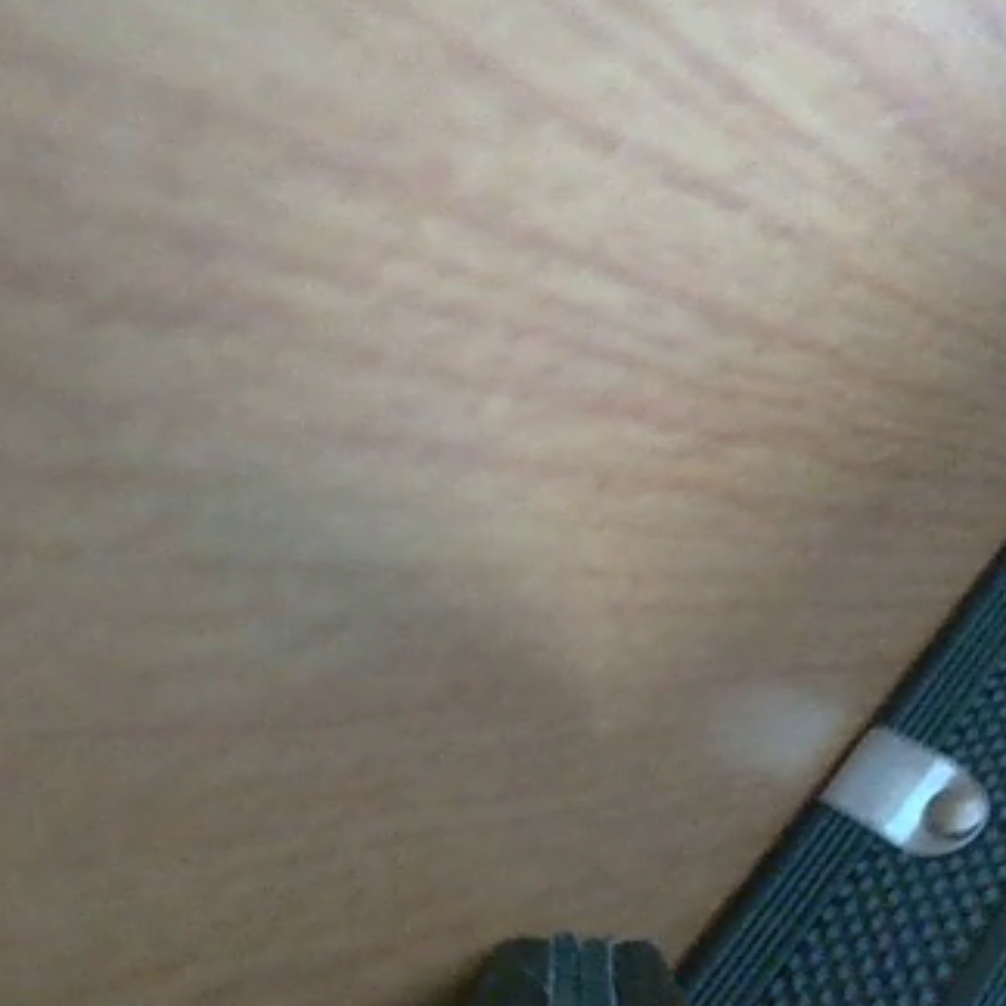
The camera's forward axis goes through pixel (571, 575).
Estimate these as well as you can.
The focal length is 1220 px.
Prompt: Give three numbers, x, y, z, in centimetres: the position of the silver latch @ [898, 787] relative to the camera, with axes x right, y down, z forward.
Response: (3.4, 2.2, 12.8)

